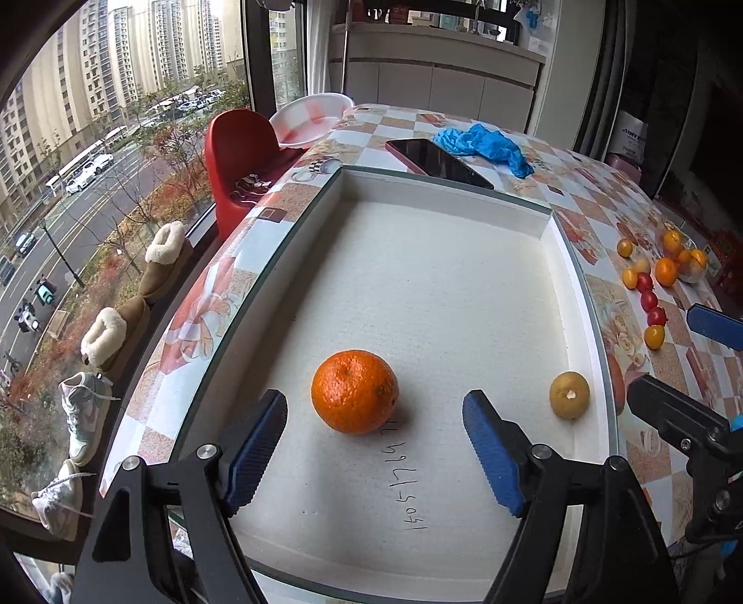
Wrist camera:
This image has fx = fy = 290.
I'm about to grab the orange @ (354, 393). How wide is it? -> 0.038 m
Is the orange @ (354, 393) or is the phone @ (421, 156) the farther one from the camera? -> The phone
